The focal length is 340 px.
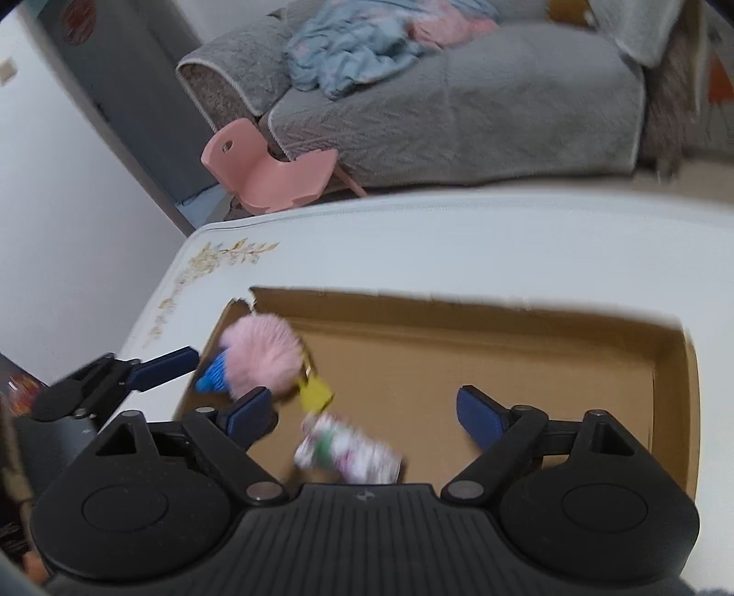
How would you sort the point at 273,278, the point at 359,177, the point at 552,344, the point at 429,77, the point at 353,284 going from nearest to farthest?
the point at 552,344 → the point at 353,284 → the point at 273,278 → the point at 429,77 → the point at 359,177

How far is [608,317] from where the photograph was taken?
0.492 ft

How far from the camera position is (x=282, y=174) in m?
1.02

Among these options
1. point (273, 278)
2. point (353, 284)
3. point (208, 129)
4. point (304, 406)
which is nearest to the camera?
point (304, 406)

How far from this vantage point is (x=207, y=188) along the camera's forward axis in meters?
2.00

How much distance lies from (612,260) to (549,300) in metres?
0.07

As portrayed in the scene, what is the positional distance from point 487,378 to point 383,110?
2.889ft

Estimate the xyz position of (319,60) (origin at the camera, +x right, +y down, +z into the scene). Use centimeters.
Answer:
(-14.2, -80.6, 86.9)

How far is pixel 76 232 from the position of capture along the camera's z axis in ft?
2.85

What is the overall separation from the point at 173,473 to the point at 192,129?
2.13m

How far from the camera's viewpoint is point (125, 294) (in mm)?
1089

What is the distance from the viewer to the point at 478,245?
26.6 centimetres

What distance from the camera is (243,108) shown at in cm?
95.3

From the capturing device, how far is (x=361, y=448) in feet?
0.59

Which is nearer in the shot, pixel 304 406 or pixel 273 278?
pixel 304 406

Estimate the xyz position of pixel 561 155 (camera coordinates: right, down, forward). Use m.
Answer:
(0.558, -0.443, 0.773)

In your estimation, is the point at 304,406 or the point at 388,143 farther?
the point at 388,143

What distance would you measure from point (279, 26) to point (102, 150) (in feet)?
2.86

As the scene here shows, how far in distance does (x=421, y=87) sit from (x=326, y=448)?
0.91 metres

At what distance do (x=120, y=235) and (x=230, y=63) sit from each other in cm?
75.7

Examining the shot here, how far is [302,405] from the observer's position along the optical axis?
24.1 cm

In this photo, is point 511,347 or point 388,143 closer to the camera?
point 511,347

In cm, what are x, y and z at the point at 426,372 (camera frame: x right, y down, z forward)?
(4.1, 4.0, 21.8)
